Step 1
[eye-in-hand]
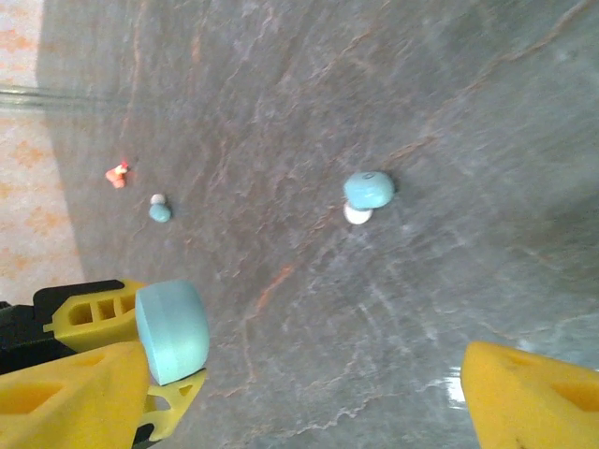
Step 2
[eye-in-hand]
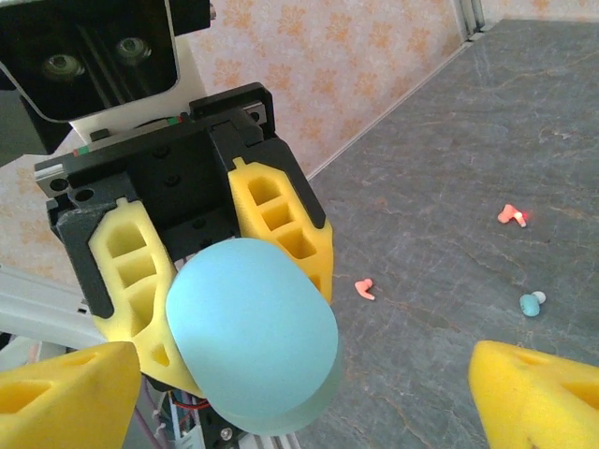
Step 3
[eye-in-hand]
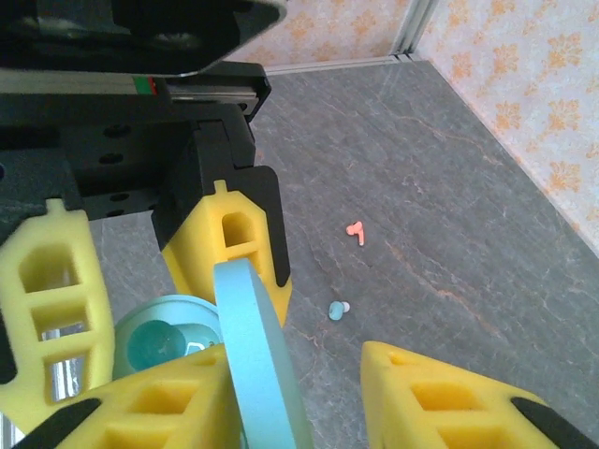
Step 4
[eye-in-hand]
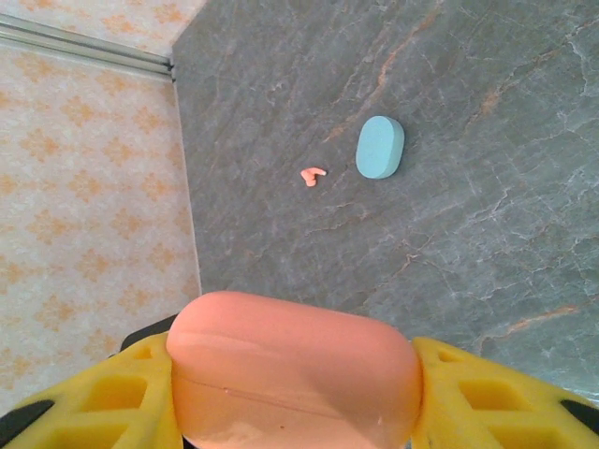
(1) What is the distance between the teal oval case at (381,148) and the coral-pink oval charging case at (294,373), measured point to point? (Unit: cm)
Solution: Straight line: 29.9 cm.
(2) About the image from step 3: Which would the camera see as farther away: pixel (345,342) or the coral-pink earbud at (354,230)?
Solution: The coral-pink earbud at (354,230).
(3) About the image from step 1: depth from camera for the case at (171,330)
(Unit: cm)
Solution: I'd say 15.1 cm.
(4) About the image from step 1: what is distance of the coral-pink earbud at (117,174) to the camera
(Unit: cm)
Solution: Its depth is about 39.8 cm.
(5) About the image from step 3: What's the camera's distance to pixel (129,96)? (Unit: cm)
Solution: Roughly 9.6 cm.
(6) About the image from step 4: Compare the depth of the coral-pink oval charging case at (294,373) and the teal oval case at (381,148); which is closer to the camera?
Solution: Looks like the coral-pink oval charging case.
